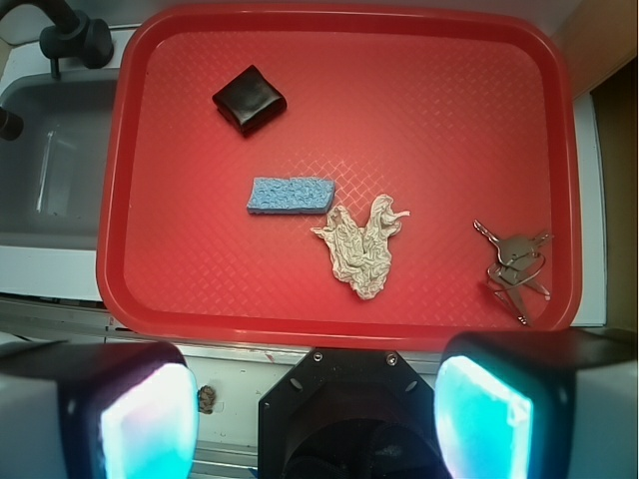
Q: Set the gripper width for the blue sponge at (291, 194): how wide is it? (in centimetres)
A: 3.0 centimetres
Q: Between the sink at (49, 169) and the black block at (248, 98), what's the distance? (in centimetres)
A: 20.8 centimetres
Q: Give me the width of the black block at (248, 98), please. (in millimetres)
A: 49 millimetres
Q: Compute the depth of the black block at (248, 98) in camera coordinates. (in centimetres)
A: 28.4 centimetres
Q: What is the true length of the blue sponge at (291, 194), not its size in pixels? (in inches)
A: 2.7 inches
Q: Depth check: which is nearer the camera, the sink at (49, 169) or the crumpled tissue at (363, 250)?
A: the crumpled tissue
